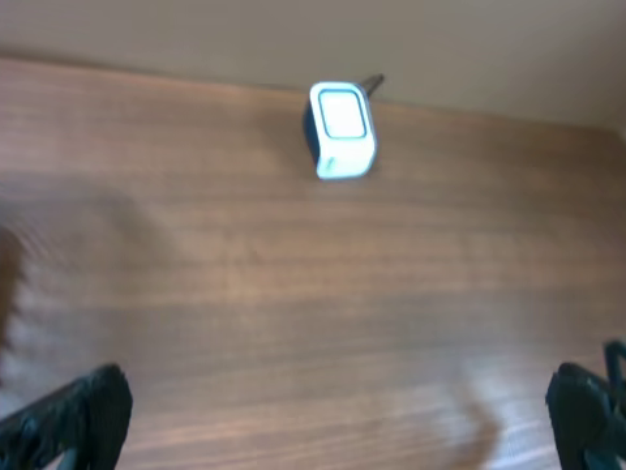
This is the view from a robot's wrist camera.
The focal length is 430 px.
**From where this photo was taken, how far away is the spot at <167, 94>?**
66.6 cm.

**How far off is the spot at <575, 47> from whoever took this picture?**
72.1 cm.

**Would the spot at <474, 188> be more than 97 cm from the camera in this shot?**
No.

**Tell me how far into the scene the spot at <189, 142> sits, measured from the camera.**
63.0 cm.

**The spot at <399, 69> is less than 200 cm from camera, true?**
Yes.

